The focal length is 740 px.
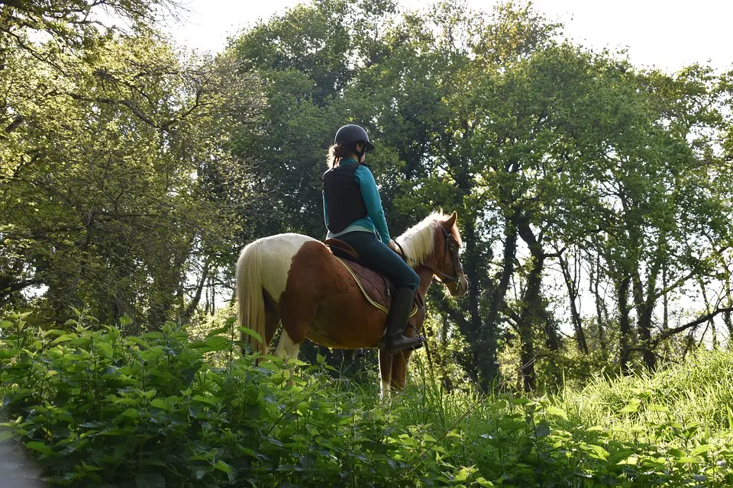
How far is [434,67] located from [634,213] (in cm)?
1044

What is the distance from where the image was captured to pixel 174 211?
1697cm

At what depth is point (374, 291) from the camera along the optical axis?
24.0 ft

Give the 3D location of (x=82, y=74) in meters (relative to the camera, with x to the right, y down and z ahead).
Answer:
(-5.67, -3.40, 14.72)

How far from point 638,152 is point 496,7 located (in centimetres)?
1172

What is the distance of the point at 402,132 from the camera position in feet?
93.3

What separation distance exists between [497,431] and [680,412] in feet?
5.64

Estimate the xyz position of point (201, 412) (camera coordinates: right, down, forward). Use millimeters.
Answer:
(-776, 790, 3453)

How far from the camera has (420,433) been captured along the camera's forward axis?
452 centimetres

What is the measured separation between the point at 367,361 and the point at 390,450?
19.3m

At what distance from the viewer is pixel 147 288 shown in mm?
16422

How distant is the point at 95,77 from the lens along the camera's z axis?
15.8 metres

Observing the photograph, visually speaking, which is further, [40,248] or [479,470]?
[40,248]

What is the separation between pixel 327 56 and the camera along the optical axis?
33.2 meters

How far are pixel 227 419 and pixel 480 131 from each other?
80.8 ft

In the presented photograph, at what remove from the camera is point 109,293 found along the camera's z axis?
1483 centimetres

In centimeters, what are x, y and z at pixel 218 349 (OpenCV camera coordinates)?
(-75, 54, 376)

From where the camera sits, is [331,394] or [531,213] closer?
[331,394]

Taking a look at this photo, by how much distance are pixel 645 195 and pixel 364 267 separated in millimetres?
20534

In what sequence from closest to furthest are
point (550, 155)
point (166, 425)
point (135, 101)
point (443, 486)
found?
point (166, 425)
point (443, 486)
point (135, 101)
point (550, 155)

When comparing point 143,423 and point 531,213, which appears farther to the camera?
point 531,213

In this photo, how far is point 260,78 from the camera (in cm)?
2911

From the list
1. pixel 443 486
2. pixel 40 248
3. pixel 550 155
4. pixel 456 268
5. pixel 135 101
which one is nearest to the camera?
pixel 443 486
